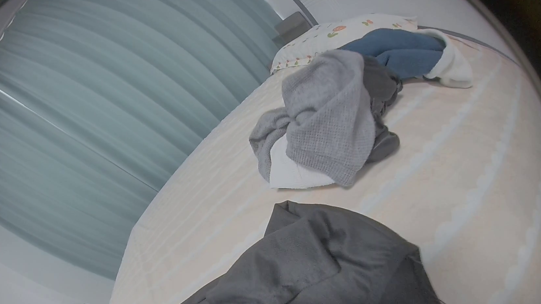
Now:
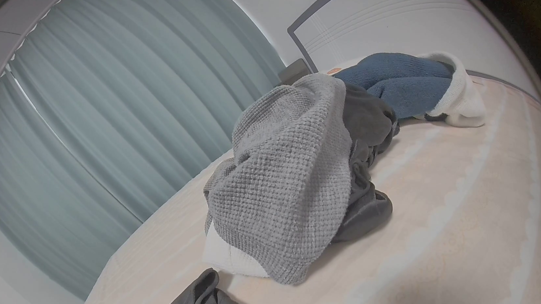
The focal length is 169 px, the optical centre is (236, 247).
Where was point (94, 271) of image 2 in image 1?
[115, 248]
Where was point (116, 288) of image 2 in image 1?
[161, 245]
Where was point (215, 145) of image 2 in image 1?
[220, 105]
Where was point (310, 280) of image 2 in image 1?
[356, 185]
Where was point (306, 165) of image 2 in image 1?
[353, 114]
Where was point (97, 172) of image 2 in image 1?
[104, 150]
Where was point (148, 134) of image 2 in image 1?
[150, 103]
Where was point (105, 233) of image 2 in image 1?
[121, 209]
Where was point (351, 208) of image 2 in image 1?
[376, 139]
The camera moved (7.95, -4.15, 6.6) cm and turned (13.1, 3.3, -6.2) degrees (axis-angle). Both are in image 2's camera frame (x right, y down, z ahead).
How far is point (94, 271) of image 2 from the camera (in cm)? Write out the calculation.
Match in image 1: (115, 248)
Lens distortion: too large to triangulate
Depth ~ 158.0 cm
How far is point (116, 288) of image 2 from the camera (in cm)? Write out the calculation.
Match in image 1: (161, 245)
Lens distortion: too large to triangulate
Depth ~ 43.5 cm
